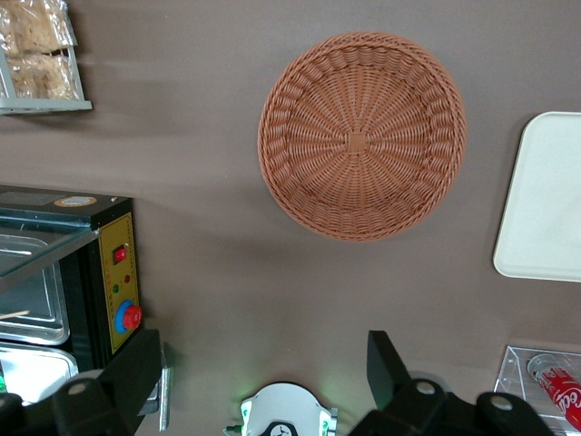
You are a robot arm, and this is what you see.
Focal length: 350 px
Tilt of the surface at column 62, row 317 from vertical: 64°
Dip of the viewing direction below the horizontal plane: 71°
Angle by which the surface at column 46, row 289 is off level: 11°
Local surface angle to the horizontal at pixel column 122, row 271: 88°
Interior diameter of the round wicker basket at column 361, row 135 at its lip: 10.8 in
